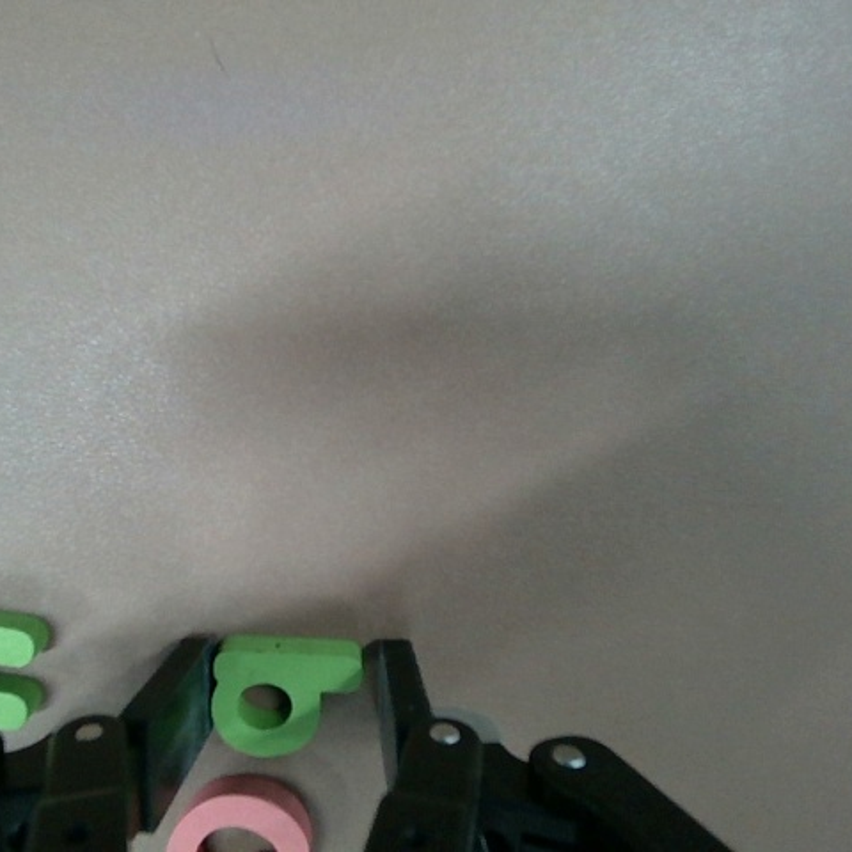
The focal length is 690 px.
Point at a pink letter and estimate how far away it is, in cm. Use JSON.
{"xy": [244, 815], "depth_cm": 15.1}
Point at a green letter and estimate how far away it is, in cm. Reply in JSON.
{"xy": [295, 664], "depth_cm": 14.8}
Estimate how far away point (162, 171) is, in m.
0.145
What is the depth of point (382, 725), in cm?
14.3
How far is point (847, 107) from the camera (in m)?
0.145
